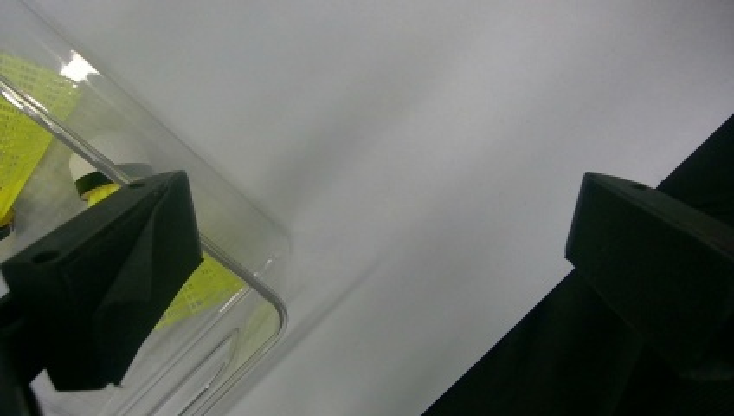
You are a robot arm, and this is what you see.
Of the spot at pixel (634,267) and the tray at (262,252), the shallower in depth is the spot at pixel (634,267).
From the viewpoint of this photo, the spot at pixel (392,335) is 8 inches away.
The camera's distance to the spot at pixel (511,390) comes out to 11 inches.
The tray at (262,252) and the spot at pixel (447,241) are 4 inches apart.
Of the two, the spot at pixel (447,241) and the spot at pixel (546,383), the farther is the spot at pixel (546,383).
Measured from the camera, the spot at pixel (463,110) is 7 inches away.
